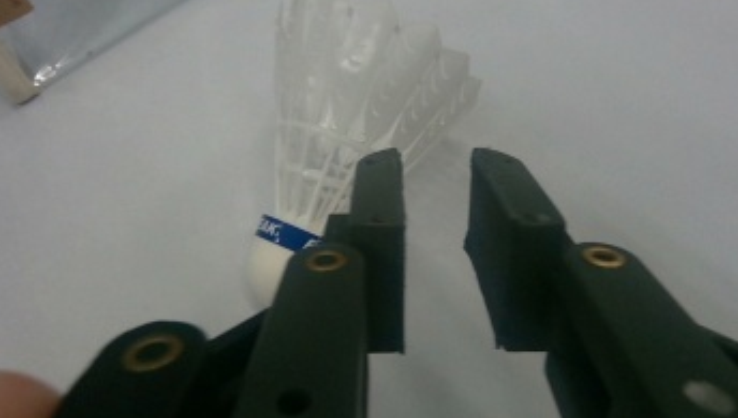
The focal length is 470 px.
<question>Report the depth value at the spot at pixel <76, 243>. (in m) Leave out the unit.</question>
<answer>0.163</answer>
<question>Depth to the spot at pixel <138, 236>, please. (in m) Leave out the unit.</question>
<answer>0.161</answer>
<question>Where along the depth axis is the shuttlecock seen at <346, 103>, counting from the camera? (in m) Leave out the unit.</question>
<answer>0.143</answer>
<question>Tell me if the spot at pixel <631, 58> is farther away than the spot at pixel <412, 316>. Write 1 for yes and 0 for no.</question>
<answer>1</answer>
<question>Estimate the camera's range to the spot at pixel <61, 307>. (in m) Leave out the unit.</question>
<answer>0.152</answer>
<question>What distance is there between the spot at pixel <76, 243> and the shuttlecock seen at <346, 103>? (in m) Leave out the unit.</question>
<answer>0.103</answer>
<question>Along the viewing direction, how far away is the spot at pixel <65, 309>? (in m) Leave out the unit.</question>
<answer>0.152</answer>
